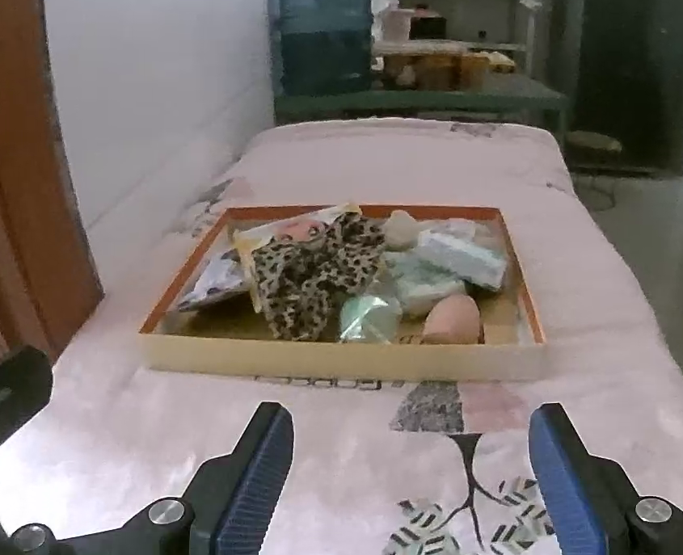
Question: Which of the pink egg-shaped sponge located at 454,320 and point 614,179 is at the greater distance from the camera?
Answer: Between the pink egg-shaped sponge located at 454,320 and point 614,179, the more distant from the lens is point 614,179.

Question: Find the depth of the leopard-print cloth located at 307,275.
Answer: From where the picture was taken, the leopard-print cloth located at 307,275 is about 37.9 centimeters away.

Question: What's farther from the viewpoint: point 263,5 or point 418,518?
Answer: Comparing point 418,518 and point 263,5, the more distant object is point 263,5.

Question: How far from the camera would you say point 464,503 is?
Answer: Point 464,503 sits 25.5 centimeters from the camera.

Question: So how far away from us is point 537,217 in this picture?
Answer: The distance between the lens and point 537,217 is 56.6 centimeters.

